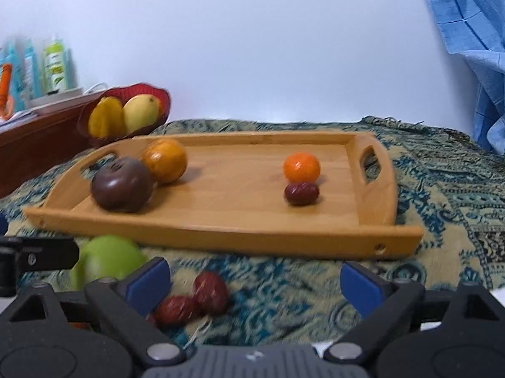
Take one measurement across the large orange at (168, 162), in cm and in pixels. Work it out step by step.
Real size ≈ 5.0 cm
Edges: (153, 141), (179, 178)
Apparent size = √((179 − 153)² + (178 − 141)²) = 45 px
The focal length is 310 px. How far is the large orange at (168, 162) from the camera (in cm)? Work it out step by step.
Depth = focal length × real size / apparent size = 310 × 5.0 / 45 = 34.4 cm
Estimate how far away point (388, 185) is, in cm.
24.2
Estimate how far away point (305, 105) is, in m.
0.753
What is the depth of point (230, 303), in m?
0.193
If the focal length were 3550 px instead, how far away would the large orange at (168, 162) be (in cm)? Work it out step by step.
Depth = focal length × real size / apparent size = 3550 × 5.0 / 45 = 394.4 cm
